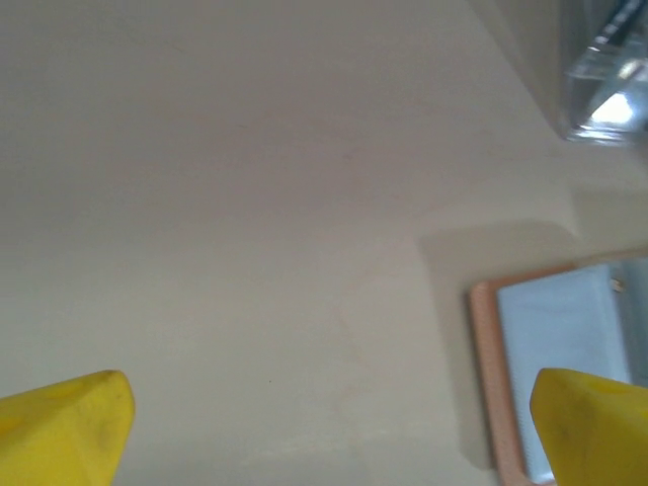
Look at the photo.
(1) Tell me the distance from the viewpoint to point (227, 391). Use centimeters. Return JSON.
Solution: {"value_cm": 18.3}
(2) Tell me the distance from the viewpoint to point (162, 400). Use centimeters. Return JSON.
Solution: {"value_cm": 18.1}
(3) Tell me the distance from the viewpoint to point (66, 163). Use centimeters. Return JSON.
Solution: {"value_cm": 18.0}
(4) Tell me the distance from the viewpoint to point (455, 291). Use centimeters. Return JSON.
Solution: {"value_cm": 19.6}
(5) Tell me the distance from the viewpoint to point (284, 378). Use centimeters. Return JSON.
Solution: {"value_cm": 18.6}
